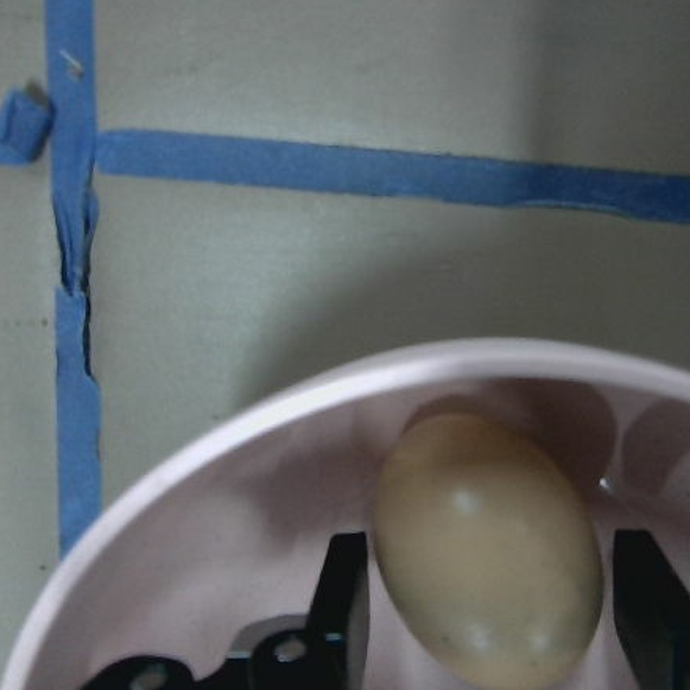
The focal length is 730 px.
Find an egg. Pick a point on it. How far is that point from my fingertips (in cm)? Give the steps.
Where the fingertips would meet: pixel (488, 575), depth ≈ 16.0 cm
Egg: pixel (485, 540), depth ≈ 13.6 cm
Ahead = object depth - fingertip depth = 13.6 - 16.0 = -2.4 cm
Right of the fingertips ≈ -0.2 cm
Down from the fingertips ≈ -1.5 cm
Distance = √(ahead² + right² + down²) = √((-2.4)² + (-0.2)² + (-1.5)²) = 2.8 cm
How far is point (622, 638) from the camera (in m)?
0.132
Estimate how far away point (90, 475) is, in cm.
17.0
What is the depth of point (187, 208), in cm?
15.6
